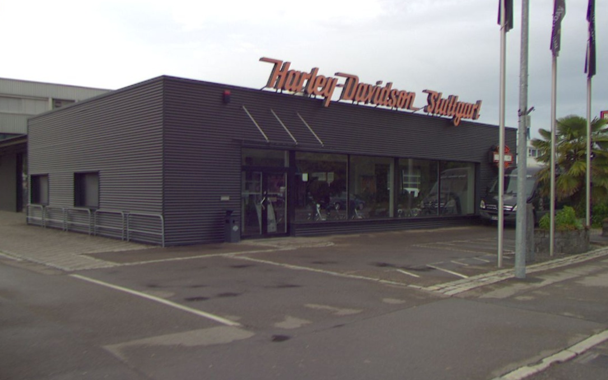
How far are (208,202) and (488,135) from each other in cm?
1560

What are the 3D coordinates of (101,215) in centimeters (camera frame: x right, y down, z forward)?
(-640, 78, 1690)

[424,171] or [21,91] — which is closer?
[424,171]

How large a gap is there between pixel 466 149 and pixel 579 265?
12.4 metres

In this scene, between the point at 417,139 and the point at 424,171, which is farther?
the point at 424,171

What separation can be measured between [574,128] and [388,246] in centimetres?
784

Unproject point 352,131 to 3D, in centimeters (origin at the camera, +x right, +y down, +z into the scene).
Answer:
(159, -191, 1950)

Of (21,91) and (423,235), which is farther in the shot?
(21,91)

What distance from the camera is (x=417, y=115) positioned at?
2215 cm

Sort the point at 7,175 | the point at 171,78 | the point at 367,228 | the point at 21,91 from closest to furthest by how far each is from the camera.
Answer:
1. the point at 171,78
2. the point at 367,228
3. the point at 7,175
4. the point at 21,91

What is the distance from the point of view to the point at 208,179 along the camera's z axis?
1521 cm

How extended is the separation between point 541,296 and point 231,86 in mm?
9891

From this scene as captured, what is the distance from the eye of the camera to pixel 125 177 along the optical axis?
615 inches

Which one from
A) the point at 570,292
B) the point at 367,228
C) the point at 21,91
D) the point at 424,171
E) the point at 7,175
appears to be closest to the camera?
the point at 570,292

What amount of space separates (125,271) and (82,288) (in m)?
1.87

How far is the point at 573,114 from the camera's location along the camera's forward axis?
1903 centimetres

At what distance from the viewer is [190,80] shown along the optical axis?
14712 mm

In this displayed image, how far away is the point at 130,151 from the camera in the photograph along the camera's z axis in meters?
15.5

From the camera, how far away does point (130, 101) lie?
50.7ft

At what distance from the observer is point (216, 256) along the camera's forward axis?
12.1 metres

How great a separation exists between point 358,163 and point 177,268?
48.3 feet

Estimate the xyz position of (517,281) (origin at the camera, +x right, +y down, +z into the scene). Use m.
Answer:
(3.53, 1.48, 9.96)

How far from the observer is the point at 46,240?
50.5 feet
